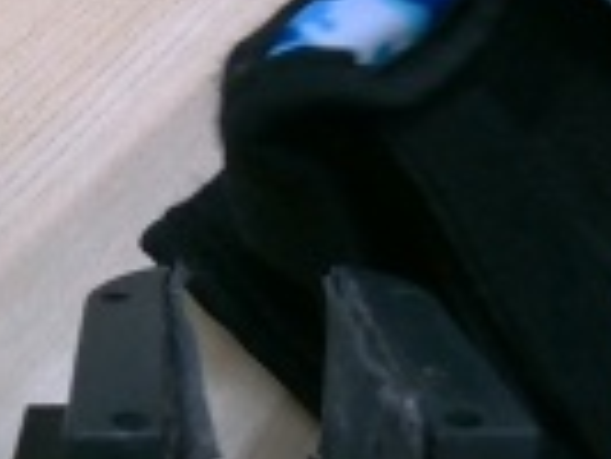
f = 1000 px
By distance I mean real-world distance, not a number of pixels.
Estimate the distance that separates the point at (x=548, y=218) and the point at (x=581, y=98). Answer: 3.3cm
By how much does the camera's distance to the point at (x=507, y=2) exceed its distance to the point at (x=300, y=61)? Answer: 2.5cm
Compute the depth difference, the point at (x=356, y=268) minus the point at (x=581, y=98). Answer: -3.4cm
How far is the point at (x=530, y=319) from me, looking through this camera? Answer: 9.6cm
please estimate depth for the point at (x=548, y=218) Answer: 10.7cm
